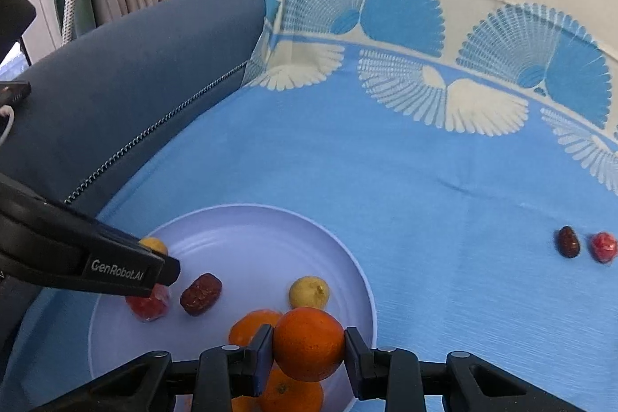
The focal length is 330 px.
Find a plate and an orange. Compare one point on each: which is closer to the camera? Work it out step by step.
Plate: pixel (257, 247), depth ≈ 26.0 cm
Orange: pixel (308, 338), depth ≈ 12.9 cm
Compare the depths: 12.9 < 26.0
Answer: orange
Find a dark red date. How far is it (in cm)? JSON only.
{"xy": [202, 294], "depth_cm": 22.5}
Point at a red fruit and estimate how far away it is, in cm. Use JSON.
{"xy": [150, 307], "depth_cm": 21.5}
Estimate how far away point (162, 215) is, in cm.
29.4
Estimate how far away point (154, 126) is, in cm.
34.0
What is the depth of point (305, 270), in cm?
24.6
